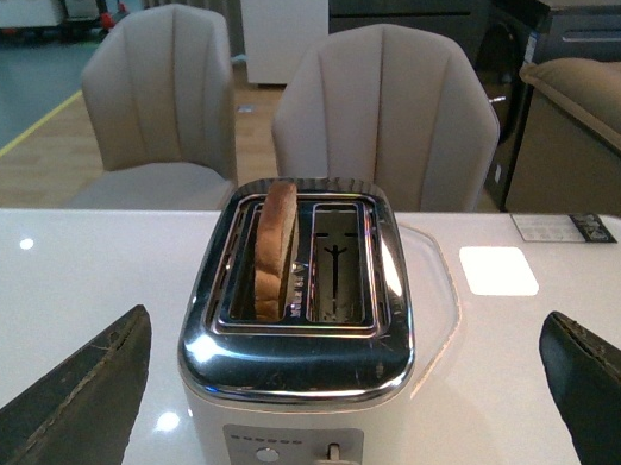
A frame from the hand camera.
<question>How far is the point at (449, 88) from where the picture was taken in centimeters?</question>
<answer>approx. 104.2 centimeters</answer>
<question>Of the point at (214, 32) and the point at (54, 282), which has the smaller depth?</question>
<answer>the point at (54, 282)</answer>
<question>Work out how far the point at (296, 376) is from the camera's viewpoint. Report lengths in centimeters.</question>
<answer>approx. 27.4 centimeters</answer>
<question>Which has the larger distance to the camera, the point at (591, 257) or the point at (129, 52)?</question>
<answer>the point at (129, 52)</answer>
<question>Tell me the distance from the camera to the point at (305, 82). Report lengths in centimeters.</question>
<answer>approx. 103.1 centimeters</answer>
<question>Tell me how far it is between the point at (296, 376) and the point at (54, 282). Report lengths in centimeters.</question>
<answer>approx. 50.9 centimeters</answer>
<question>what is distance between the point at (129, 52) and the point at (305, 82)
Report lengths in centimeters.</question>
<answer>approx. 66.6 centimeters</answer>
